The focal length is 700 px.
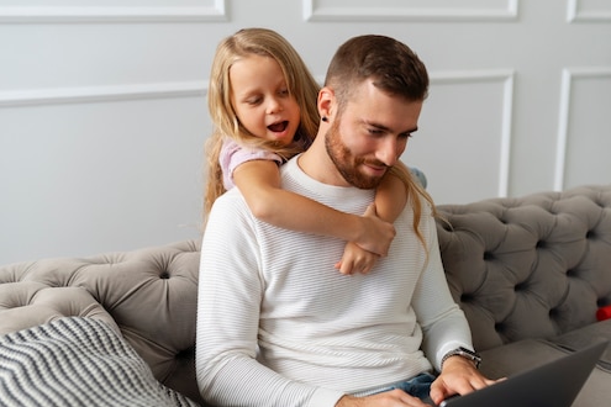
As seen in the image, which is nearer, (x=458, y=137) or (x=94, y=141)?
(x=94, y=141)

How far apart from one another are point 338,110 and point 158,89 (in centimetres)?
137

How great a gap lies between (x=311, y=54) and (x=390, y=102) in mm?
1607

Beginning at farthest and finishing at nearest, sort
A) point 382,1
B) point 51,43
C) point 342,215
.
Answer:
point 382,1
point 51,43
point 342,215

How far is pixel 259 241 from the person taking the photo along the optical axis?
119cm

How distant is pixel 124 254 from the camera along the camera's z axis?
1486 mm

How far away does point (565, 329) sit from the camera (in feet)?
6.10

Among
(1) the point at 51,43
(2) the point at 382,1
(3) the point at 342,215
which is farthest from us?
(2) the point at 382,1

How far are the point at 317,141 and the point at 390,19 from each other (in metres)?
1.73

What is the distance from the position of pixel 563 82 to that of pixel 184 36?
1.85m

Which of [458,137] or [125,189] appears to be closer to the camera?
[125,189]

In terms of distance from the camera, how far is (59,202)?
2.40 meters

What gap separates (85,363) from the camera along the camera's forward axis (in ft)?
3.14

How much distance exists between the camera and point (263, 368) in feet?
3.73

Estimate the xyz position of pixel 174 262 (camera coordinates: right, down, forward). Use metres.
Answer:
(-0.27, 0.12, 1.45)

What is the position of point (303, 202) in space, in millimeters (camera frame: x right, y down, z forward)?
(-4, -1, 1180)

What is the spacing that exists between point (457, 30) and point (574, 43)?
69 cm

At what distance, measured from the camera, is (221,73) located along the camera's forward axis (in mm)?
1416

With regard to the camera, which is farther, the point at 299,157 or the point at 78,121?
the point at 78,121

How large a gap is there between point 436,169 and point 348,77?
1.97 meters

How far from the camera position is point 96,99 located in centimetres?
237

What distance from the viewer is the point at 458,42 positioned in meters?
3.02

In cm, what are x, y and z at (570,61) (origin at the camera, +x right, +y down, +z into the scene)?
(126, -68, 332)
